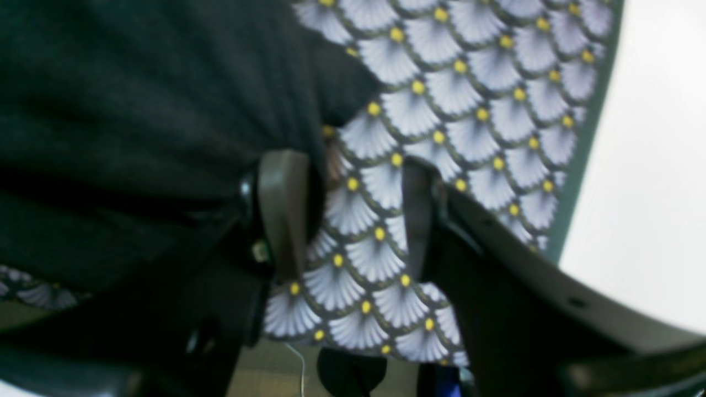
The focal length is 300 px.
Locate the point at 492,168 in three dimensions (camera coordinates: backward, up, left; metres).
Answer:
(-0.170, 0.017, -0.078)

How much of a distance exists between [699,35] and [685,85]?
0.121 feet

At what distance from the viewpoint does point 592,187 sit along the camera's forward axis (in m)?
0.190

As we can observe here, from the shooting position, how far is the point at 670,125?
0.666ft

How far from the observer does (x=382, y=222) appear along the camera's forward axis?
0.161 metres

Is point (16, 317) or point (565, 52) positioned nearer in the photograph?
point (16, 317)

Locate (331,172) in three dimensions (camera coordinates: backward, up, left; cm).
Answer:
(-15.3, 1.4, 1.1)

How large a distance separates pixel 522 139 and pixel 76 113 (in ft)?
0.712

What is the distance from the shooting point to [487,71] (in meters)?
0.166

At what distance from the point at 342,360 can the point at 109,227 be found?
950 mm

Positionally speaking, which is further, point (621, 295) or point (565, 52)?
point (621, 295)

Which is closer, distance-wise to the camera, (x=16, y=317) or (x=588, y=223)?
(x=16, y=317)

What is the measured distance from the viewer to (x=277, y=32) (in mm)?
135

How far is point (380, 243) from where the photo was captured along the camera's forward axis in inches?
6.35

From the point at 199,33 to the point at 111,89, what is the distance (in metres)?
0.043

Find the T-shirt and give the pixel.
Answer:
[138, 82]

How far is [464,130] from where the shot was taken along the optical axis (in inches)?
6.52

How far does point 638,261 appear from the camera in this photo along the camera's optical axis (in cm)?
20.6
